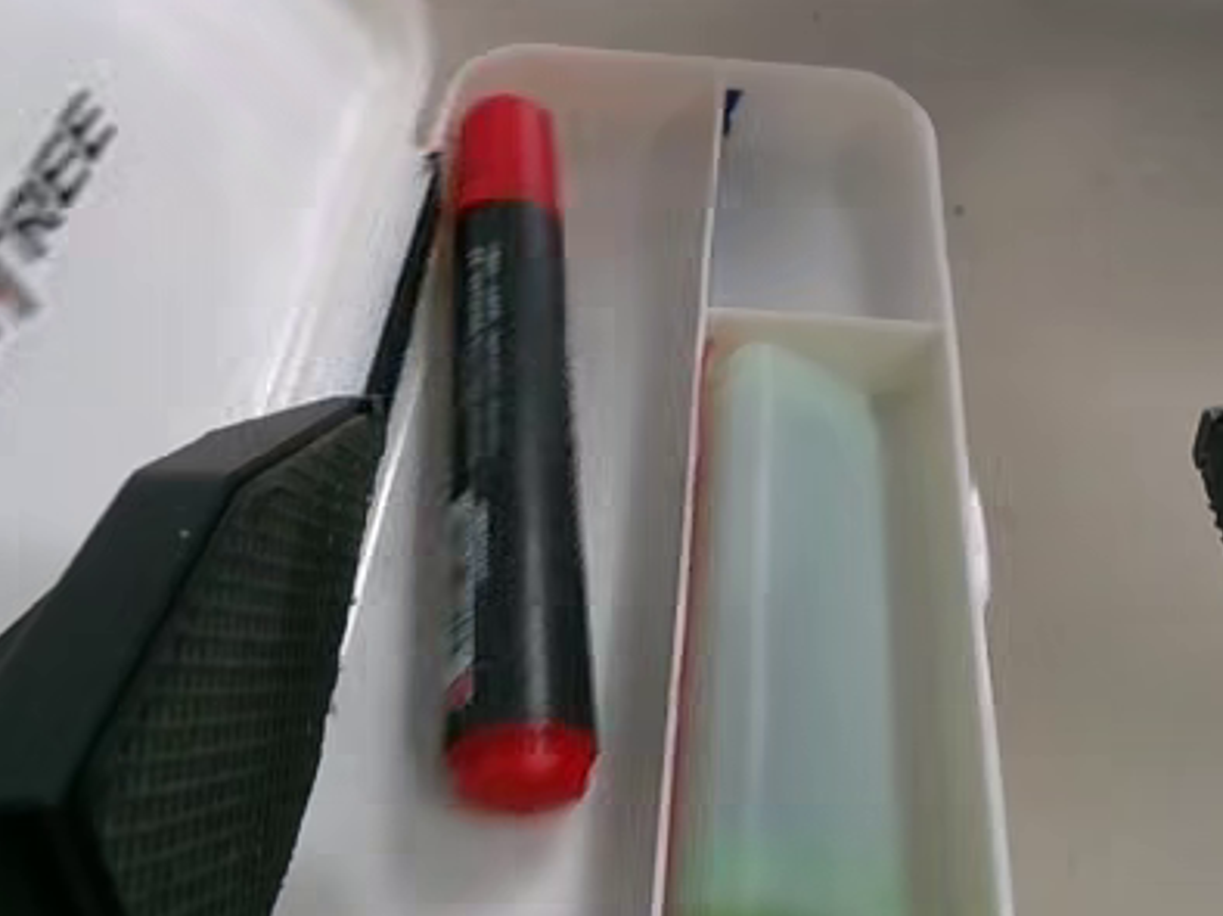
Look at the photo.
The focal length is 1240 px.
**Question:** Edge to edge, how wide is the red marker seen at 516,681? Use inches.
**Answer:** 0.6

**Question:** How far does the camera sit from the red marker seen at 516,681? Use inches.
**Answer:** 5.5

